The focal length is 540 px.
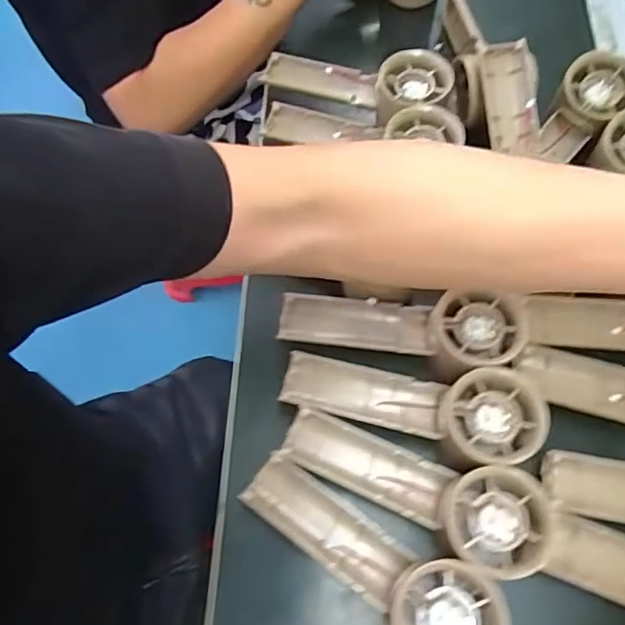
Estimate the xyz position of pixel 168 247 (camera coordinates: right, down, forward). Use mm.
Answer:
(-62, -28, 233)

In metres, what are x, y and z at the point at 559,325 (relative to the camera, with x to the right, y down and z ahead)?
(0.166, 0.009, 0.364)

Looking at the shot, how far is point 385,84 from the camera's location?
0.427m

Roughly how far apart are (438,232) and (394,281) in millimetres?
35

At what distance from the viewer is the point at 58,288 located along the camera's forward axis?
23.6cm

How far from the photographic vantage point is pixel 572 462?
33.2 cm

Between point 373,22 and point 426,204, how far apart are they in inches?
16.38

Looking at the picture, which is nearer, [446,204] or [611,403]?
[446,204]

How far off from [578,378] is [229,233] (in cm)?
24.9

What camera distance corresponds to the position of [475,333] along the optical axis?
0.347 meters

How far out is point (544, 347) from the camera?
356 millimetres

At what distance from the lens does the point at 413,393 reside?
35.0cm

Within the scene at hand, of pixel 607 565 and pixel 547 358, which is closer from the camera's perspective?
pixel 607 565

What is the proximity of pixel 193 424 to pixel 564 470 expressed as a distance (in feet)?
1.188

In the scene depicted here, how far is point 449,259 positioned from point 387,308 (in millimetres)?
128

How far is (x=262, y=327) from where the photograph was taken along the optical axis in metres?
0.395

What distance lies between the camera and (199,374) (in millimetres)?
594

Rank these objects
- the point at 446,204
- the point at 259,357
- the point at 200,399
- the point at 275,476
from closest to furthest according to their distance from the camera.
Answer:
the point at 446,204 < the point at 275,476 < the point at 259,357 < the point at 200,399

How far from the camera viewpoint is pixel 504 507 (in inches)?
12.06

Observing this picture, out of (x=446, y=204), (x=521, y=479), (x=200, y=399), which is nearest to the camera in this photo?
(x=446, y=204)

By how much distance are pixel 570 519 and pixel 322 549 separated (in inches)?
5.75

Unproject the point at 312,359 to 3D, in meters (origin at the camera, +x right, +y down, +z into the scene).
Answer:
(0.000, 0.031, 0.359)
